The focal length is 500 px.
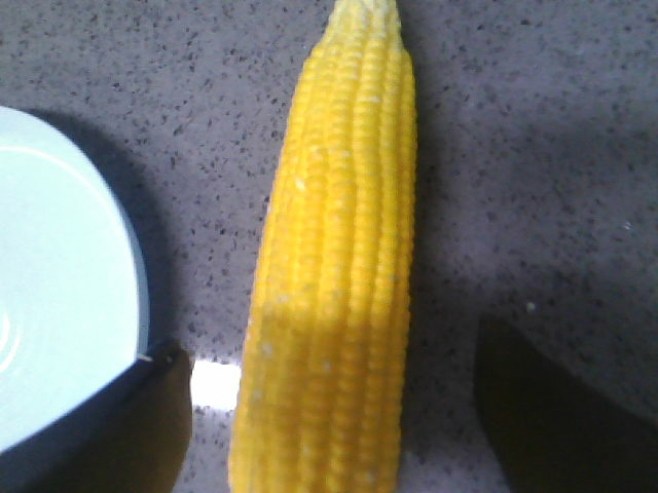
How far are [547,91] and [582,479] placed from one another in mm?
147

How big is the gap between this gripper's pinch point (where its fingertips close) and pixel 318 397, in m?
0.027

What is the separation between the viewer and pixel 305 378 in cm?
14.1

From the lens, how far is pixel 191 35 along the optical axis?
0.733 ft

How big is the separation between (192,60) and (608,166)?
0.170m

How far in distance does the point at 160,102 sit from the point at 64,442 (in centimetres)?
17.5

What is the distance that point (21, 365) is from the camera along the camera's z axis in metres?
0.213

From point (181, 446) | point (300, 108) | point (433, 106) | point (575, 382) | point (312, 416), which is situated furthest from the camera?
point (433, 106)

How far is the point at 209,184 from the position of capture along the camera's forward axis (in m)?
0.211

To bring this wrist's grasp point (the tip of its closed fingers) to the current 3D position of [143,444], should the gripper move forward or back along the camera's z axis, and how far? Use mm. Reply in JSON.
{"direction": "back", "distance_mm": 26}

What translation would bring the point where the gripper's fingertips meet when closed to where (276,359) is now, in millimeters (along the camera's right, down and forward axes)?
(-17, 4, 30)

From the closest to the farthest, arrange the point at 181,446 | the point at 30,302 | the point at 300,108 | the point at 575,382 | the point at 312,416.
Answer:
the point at 575,382, the point at 181,446, the point at 312,416, the point at 300,108, the point at 30,302

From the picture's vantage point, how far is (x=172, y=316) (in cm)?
20.6

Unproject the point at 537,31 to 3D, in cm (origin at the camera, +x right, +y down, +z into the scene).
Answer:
(7.8, -7.5, 18.9)

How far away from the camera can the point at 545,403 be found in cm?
8.5

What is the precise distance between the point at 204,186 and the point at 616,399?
168 mm

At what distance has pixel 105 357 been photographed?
0.202 m

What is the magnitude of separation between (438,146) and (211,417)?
135 mm

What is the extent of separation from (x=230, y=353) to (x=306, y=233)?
0.074m

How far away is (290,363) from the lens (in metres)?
0.144

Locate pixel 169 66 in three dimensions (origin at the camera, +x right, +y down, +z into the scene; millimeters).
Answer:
(-69, -74, 224)

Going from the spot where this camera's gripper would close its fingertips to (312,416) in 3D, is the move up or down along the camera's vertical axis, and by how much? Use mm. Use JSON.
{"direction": "down", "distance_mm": 18}

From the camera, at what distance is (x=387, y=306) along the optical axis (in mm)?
148

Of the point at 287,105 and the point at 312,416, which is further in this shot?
the point at 287,105

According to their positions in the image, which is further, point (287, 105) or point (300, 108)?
point (287, 105)

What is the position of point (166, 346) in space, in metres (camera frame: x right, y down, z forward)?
(-0.034, 0.024, 0.108)
